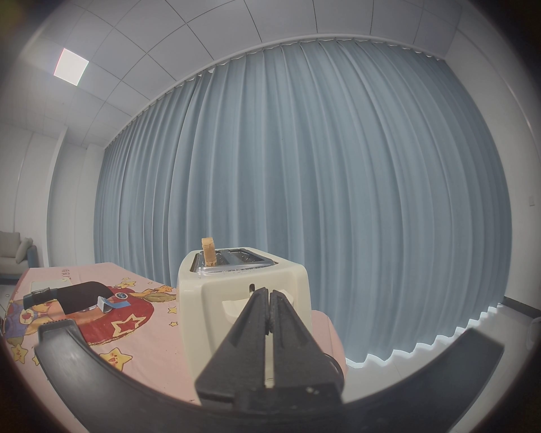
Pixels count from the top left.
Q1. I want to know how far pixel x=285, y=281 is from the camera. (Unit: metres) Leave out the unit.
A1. 0.123

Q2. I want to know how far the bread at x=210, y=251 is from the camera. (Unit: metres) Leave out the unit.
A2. 0.150

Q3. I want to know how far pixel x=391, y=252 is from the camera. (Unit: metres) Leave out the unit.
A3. 0.670

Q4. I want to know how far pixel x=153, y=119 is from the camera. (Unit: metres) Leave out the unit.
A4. 1.379

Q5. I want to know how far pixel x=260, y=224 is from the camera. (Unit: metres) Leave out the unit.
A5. 0.863

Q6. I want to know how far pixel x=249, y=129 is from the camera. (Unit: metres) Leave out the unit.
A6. 0.974

